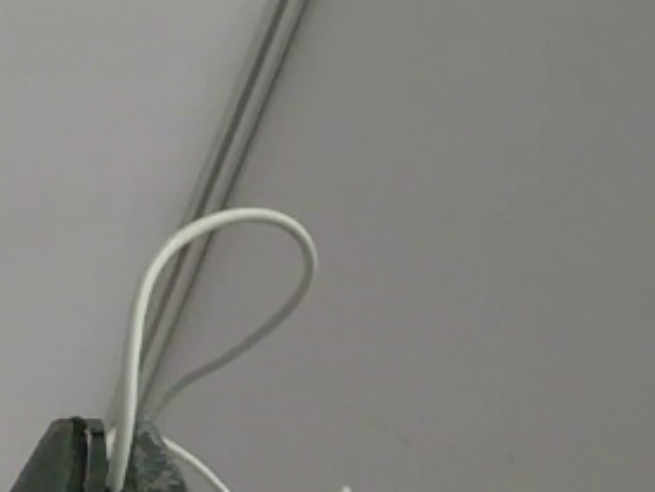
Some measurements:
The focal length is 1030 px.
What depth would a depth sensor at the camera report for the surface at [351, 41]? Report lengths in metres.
about 0.889 m

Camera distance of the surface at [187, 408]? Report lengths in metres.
about 1.019 m

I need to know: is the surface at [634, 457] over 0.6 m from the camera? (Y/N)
Y

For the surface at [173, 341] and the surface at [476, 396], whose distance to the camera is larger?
the surface at [173, 341]

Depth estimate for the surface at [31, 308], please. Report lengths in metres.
about 0.845 m

